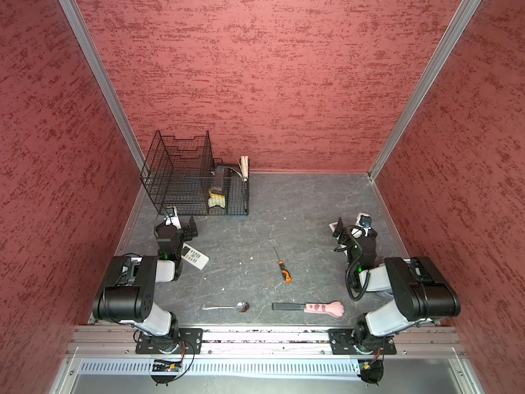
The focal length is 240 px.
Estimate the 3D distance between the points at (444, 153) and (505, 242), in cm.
34.2
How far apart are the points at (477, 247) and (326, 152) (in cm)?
66.4
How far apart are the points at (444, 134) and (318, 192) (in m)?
0.521
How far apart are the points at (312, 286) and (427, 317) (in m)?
0.415
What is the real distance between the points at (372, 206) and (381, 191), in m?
0.177
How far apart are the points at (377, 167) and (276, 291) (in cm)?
84.3
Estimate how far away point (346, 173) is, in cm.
127.4
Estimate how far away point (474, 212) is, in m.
0.715
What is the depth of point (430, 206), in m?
0.887
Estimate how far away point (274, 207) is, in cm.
110.2
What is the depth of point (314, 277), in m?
0.893
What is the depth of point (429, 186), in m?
0.898
